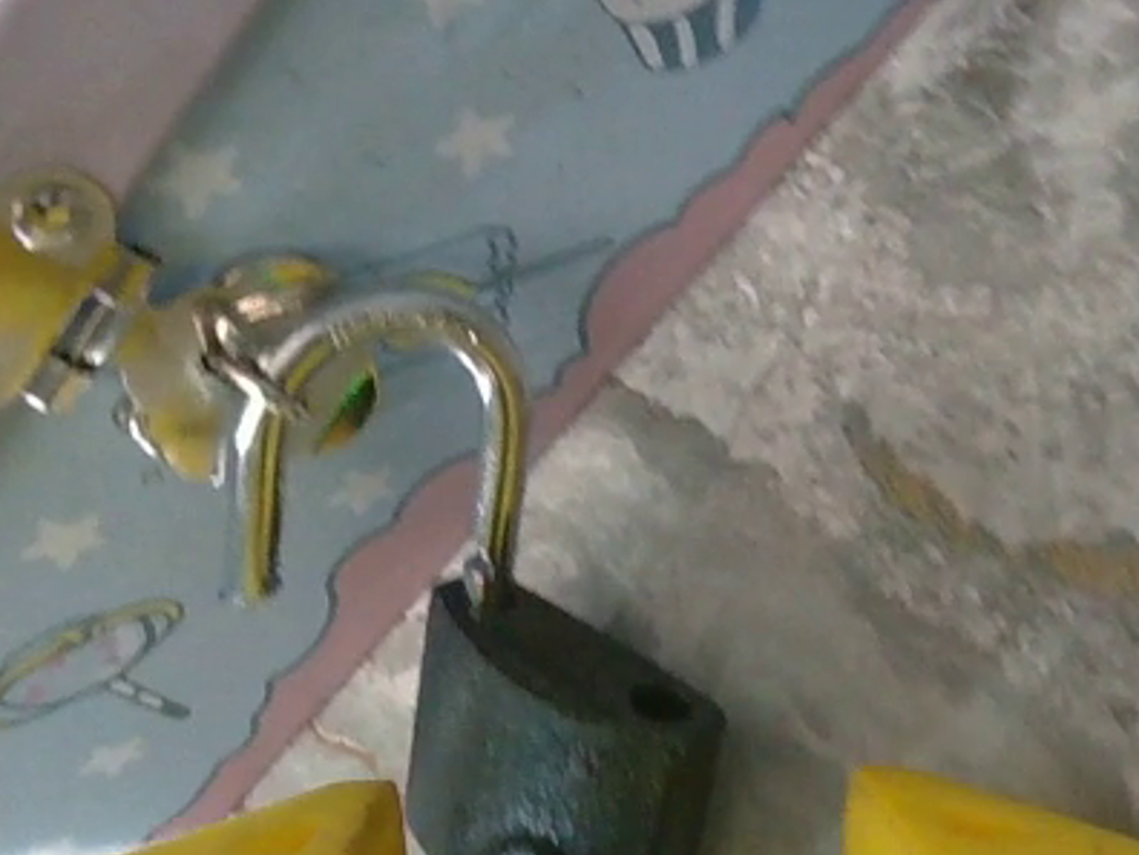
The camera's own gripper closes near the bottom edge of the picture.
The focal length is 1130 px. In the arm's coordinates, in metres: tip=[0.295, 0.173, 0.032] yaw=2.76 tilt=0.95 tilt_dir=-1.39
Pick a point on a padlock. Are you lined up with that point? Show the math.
Padlock: pixel (556, 781)
Going straight down, the gripper lands at: (663, 827)
Error right in the image ≈ -0.009 m
Error up in the image ≈ 0.005 m
Image right, in the arm's axes = (cos(yaw), sin(yaw)) = (cos(2.76), sin(2.76)) = (-0.928, 0.372)
Image up, in the arm's axes = (-sin(yaw), cos(yaw)) = (-0.372, -0.928)
Move = error right · image right + error up · image up = -0.009 · (-0.928, 0.372) + 0.005 · (-0.372, -0.928) = (0.006, -0.008) m
Target = tip + move = (0.295, 0.173) + (0.006, -0.008) = (0.301, 0.165) m
Distance to move = √(0.006² + (-0.008)²) = 0.010 m
Lined up (within 0.02 m)? 0.010 < 0.02, so yes
